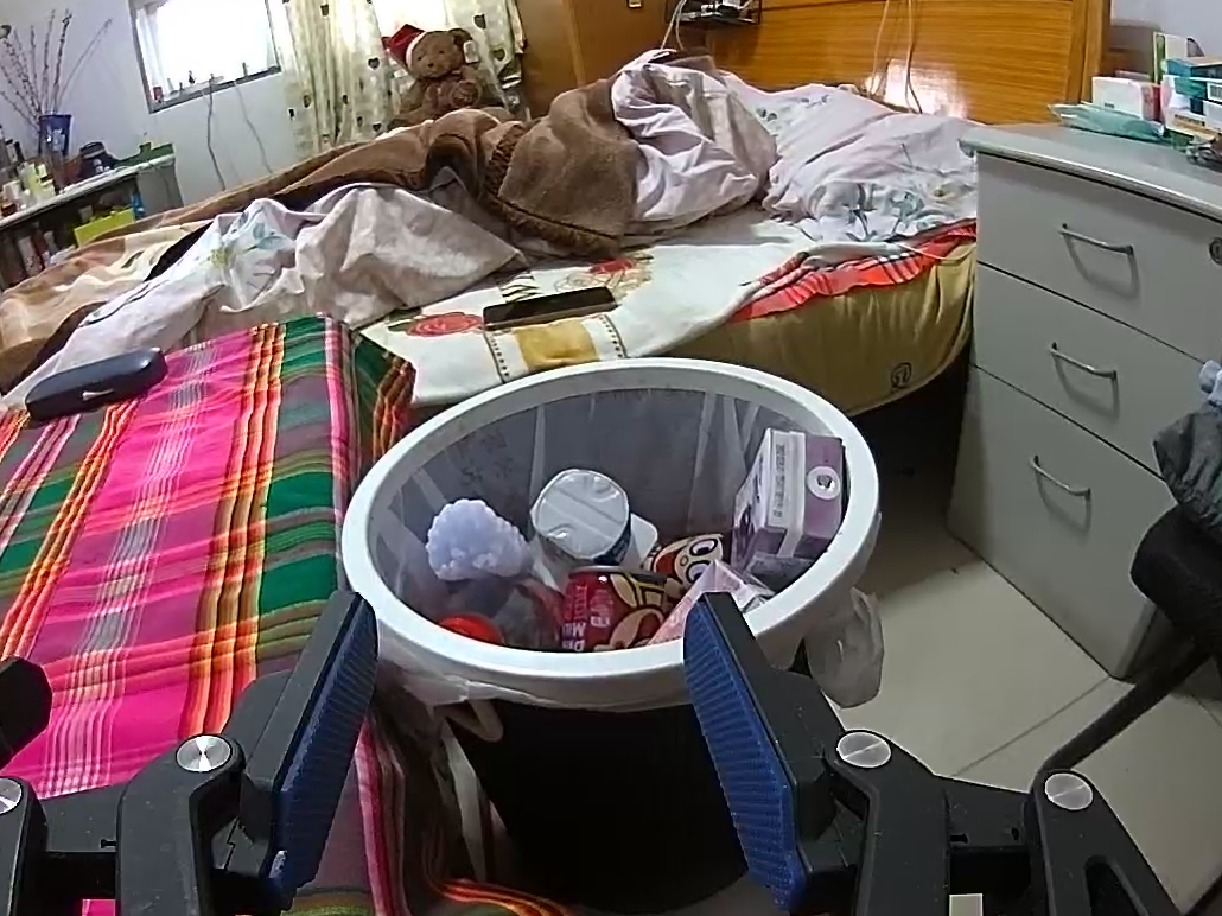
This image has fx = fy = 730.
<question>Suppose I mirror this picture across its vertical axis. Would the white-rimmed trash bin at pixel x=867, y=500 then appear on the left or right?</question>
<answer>left</answer>
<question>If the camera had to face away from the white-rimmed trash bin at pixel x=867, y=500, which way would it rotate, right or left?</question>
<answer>left</answer>
